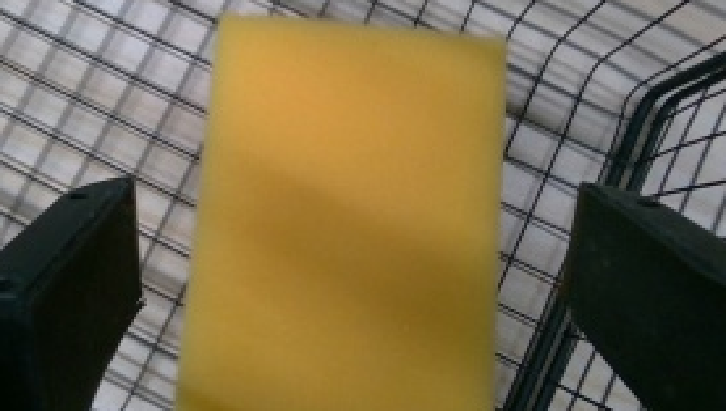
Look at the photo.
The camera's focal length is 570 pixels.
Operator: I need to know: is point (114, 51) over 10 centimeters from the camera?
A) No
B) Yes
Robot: B
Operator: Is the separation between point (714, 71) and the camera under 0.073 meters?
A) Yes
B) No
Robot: B
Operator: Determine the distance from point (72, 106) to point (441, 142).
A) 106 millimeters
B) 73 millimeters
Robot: A
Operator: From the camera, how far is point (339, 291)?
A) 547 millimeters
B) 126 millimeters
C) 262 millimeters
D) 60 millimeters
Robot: B
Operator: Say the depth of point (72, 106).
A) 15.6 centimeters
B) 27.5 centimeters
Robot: A
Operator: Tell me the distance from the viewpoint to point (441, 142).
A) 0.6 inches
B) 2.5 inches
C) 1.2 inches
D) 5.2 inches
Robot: D
